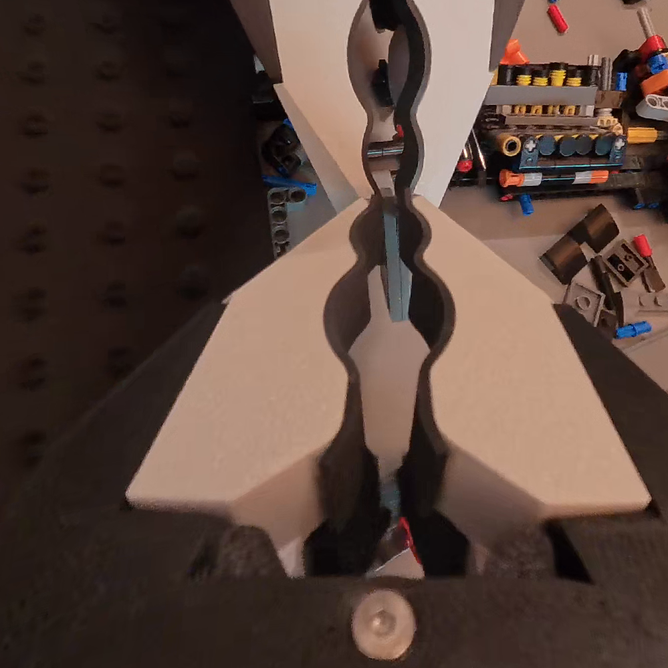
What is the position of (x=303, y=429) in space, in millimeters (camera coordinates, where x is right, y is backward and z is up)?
(-3, -76, -12)

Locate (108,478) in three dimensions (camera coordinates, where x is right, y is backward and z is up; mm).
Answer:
(-27, -73, -16)

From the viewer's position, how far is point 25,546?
0.221 feet

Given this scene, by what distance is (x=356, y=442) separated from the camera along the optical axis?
0.08 meters

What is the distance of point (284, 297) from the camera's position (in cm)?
9.7

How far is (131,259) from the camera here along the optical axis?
0.604ft

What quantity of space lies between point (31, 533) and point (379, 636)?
0.04 m

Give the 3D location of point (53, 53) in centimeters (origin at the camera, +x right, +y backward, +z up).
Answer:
(-10.1, -19.5, 10.4)

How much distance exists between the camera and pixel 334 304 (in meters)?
0.10

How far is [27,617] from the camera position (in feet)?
0.20

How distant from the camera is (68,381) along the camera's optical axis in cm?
17.6

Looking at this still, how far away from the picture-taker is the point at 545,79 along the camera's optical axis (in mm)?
204

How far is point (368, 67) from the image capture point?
0.763 feet

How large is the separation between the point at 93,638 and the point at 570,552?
0.05 meters
